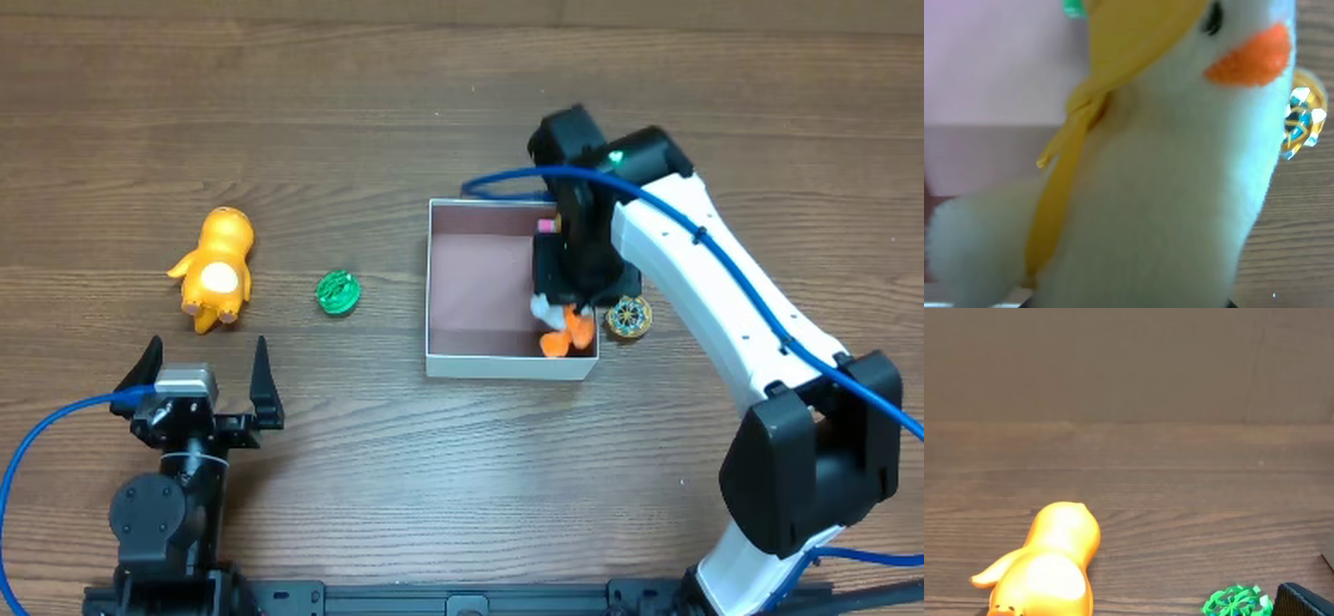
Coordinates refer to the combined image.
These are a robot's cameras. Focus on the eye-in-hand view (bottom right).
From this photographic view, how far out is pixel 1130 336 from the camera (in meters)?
0.543

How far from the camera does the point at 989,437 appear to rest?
0.540 metres

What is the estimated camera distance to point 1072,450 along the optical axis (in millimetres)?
515

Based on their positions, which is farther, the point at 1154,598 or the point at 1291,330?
the point at 1291,330

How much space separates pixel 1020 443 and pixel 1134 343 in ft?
0.747

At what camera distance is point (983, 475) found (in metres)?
0.447

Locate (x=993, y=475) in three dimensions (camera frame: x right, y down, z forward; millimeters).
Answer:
(-174, 17, 449)

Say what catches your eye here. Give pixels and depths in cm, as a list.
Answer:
- orange toy animal (1043,583): 21.3 cm

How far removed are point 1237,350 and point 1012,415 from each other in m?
0.374

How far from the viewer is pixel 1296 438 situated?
1.903 ft

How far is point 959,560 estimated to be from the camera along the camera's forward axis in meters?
0.317

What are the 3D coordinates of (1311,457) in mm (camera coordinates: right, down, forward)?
(254, -6, 526)

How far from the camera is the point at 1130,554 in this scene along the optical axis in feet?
1.113

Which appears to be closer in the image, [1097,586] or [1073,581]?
[1073,581]

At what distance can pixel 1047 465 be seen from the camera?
1.565ft

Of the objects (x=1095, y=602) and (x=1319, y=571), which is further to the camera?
(x=1319, y=571)

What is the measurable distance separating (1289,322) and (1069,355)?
1.074 feet

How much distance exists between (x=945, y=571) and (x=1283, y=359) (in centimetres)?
54.7
